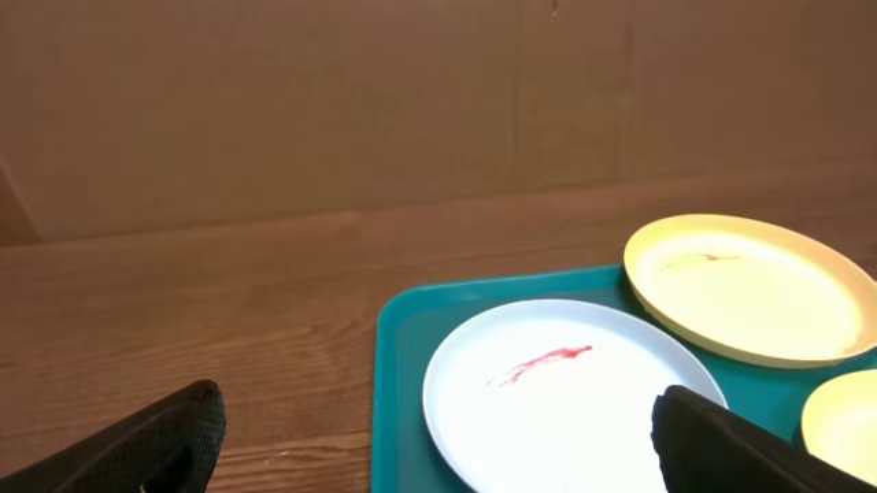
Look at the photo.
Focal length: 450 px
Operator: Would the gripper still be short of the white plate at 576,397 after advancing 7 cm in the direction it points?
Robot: Yep.
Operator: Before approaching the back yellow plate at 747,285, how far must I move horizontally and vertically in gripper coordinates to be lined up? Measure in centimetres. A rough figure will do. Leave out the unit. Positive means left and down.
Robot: (-27, 13)
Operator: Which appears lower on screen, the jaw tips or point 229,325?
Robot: The jaw tips.
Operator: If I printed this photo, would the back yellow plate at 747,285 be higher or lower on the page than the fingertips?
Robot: Higher.
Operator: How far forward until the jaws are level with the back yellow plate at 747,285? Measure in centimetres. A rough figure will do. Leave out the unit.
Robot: 26
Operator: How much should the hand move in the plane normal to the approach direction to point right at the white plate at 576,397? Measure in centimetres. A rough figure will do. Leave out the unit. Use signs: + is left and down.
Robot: (-9, 15)
